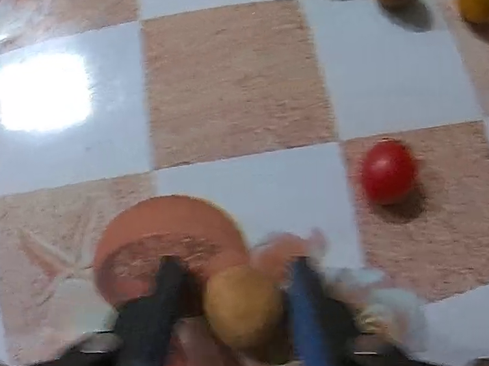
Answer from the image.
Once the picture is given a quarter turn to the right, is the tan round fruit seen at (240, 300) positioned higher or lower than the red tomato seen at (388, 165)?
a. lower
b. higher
b. higher
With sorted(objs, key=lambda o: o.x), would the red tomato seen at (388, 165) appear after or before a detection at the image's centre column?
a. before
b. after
b. after
